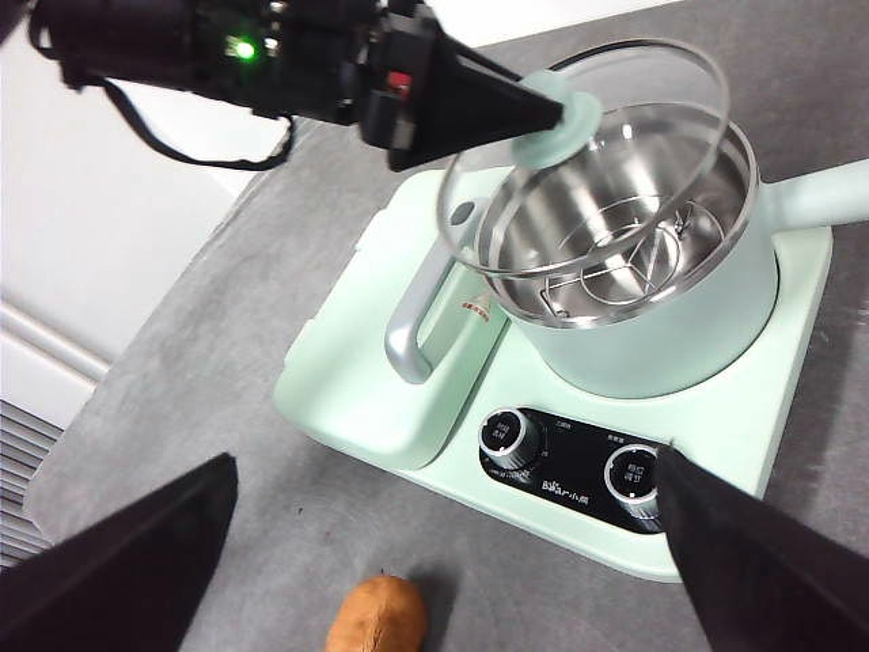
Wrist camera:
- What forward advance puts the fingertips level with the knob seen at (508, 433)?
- Roughly 21.5 cm.
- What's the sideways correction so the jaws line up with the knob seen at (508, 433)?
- Something like 3.7 cm right.
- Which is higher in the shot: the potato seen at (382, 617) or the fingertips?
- In the shot, the fingertips appear higher than the potato seen at (382, 617).
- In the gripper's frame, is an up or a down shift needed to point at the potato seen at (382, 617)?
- The gripper should go down.
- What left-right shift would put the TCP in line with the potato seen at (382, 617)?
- Close to 3.9 cm left.
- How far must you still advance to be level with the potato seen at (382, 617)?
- 18.4 cm ahead.
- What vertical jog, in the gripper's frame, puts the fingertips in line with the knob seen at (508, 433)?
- Shift 12.3 cm down.
